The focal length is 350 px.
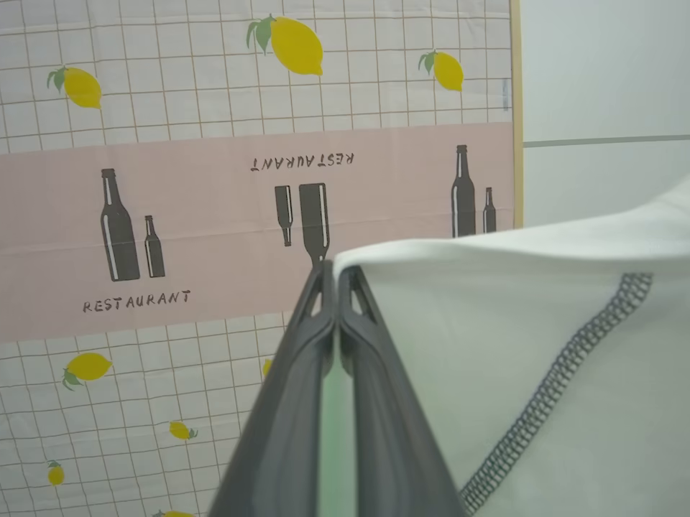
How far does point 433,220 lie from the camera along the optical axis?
0.622 metres

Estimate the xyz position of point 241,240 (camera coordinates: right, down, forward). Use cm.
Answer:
(-17.6, -3.2, 58.3)

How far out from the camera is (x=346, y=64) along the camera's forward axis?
55.6cm

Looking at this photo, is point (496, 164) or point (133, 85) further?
point (496, 164)

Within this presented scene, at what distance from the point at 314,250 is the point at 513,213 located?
35.9 centimetres

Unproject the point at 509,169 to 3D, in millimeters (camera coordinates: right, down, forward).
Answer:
(288, -158, 627)

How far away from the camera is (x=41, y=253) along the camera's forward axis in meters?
0.541

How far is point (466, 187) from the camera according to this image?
62.1cm

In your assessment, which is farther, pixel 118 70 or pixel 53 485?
pixel 53 485

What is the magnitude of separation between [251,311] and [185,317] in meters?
0.114

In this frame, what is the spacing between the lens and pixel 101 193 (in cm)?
53.5

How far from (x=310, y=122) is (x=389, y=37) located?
18.7cm

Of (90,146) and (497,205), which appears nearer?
(90,146)

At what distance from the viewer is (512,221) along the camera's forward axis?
63.7cm

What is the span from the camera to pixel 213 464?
0.650 metres

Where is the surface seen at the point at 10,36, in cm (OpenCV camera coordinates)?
(-51.2, -34.0, 46.8)

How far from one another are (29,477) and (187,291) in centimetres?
49.0

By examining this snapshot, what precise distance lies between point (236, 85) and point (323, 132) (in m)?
0.157

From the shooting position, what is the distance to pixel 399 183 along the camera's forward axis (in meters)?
0.604

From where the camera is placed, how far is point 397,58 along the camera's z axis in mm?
566

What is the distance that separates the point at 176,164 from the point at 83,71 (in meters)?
0.198
